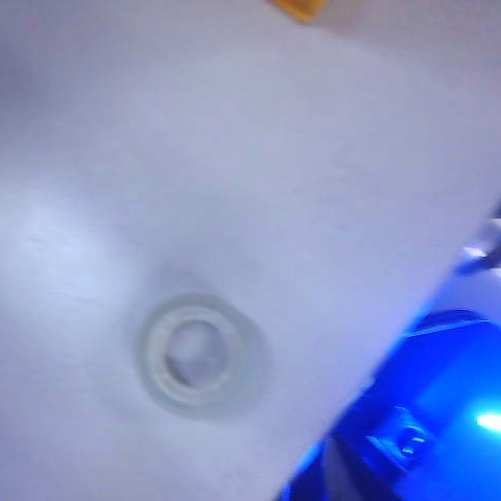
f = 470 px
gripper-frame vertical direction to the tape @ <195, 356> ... down
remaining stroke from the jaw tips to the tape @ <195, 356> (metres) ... 0.085
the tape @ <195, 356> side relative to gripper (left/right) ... right
